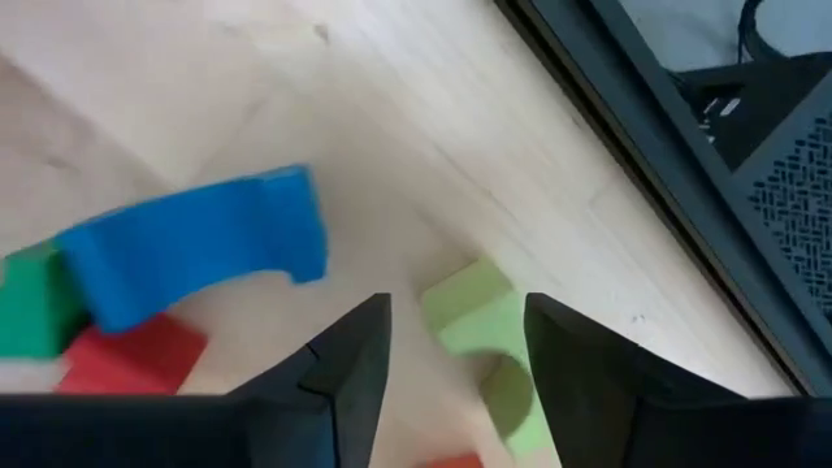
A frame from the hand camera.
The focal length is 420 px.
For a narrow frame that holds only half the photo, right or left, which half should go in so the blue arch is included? left
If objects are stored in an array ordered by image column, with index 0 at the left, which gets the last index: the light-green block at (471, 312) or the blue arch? the light-green block
